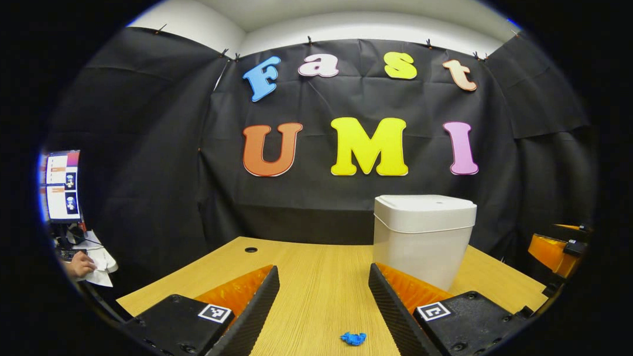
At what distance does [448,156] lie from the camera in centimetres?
73.0

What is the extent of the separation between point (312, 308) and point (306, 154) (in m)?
0.671

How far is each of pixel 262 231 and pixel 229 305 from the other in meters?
0.779

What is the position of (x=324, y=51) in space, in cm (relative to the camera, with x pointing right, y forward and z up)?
(3.0, 88.6, 86.8)

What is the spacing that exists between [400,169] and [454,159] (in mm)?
290

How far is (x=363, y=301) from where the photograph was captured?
13.59 inches

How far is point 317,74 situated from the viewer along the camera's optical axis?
854mm

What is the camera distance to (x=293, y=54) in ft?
2.926

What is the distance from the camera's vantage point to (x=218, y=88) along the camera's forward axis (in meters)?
0.898

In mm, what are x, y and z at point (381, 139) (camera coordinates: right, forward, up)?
(292, 799, 202)

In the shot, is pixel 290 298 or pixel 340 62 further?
pixel 340 62

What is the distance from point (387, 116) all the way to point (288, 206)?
0.657 metres

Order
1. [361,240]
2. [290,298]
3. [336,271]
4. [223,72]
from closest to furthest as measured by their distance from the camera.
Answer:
1. [290,298]
2. [336,271]
3. [361,240]
4. [223,72]

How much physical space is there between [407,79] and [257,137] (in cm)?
87.6

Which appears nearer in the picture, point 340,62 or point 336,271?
point 336,271

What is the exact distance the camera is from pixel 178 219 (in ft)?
2.195

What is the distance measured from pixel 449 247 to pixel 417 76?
3.450 ft

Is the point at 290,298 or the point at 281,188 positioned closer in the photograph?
the point at 290,298

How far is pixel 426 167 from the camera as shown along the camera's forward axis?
0.761 metres

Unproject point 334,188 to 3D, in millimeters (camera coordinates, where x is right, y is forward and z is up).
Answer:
(75, 794, -49)

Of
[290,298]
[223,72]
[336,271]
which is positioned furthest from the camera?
[223,72]

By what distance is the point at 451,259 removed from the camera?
0.839ft

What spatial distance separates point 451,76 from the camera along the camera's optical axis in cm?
74.7
